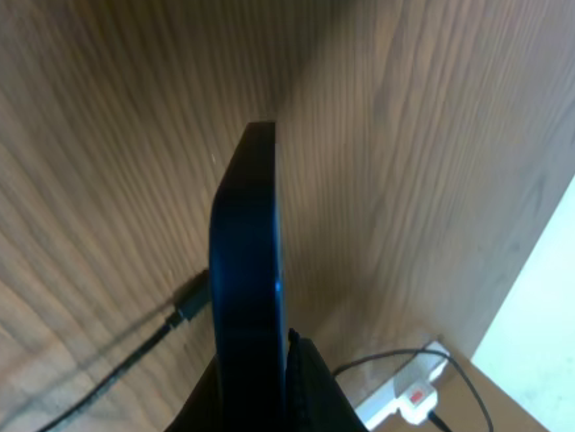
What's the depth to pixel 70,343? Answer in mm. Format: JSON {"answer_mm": 174}
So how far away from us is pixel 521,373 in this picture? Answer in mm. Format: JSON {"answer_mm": 874}
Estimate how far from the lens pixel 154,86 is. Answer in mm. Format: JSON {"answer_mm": 130}
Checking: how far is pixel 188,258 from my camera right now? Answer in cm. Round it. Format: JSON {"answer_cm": 19}
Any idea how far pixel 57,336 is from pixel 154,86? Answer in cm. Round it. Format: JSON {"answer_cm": 11}
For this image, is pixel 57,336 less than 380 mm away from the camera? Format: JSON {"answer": true}
